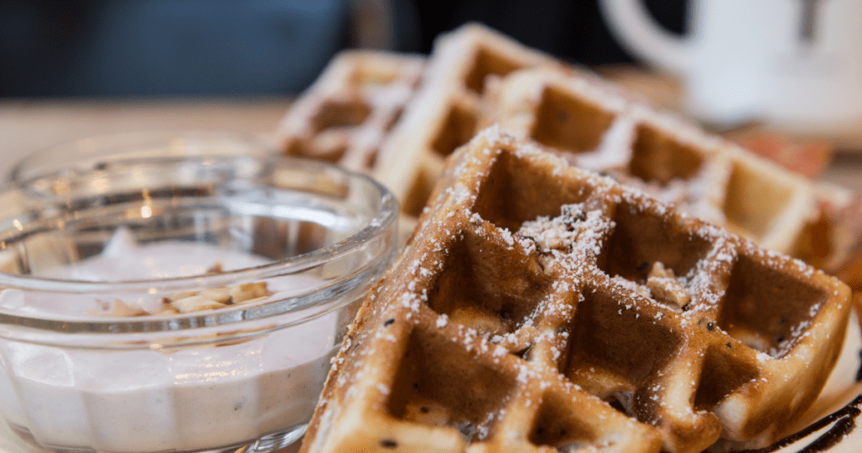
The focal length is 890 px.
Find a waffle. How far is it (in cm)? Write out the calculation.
Location: (446, 108)
Endpoints: (391, 189), (497, 32)
Span in pixels = √((497 − 391)² + (189 − 32)²) = 189 px
Real span ≈ 7.5 cm
Distance from the camera = focal length × real span ÷ span in pixels = 890 × 7.5 ÷ 189 = 35.3 cm
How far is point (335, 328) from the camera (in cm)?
22.9
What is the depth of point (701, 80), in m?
0.474
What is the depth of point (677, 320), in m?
0.218
